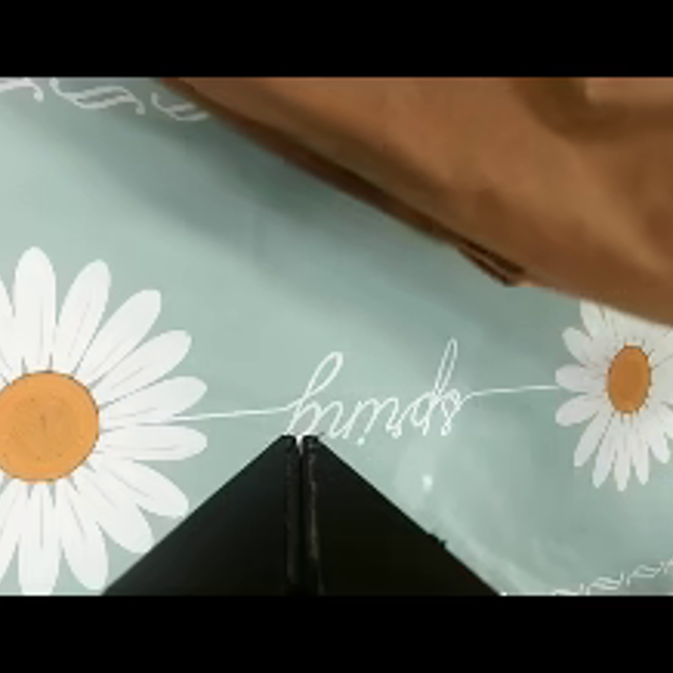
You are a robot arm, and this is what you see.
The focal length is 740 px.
Find the depth of the spot at pixel (588, 372). (in m) Answer: 0.40 m
For the spot at pixel (279, 285) and the spot at pixel (13, 297), which is farther from the camera? Answer: The spot at pixel (279, 285)
In this picture, how far from the camera is the spot at pixel (94, 171)? (in m) Answer: 0.25 m
